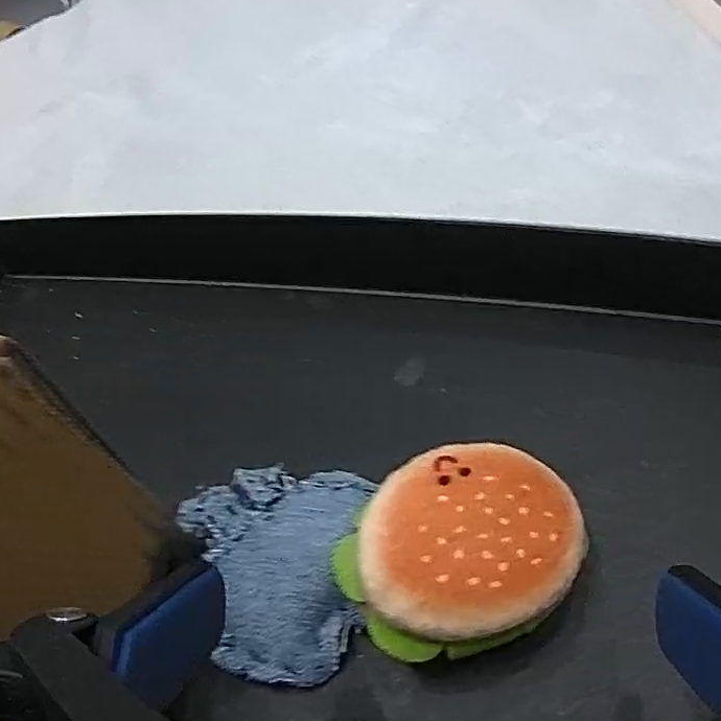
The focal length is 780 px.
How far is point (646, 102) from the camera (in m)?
0.330
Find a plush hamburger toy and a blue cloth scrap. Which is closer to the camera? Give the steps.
Plush hamburger toy: at (466, 547), depth: about 18.2 cm
Blue cloth scrap: at (269, 528), depth: about 20.9 cm
Compare the depths: 18.2 < 20.9
Answer: plush hamburger toy
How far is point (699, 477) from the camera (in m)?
0.216
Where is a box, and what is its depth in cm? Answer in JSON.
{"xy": [30, 518], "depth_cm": 15.5}
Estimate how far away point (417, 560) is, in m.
0.179
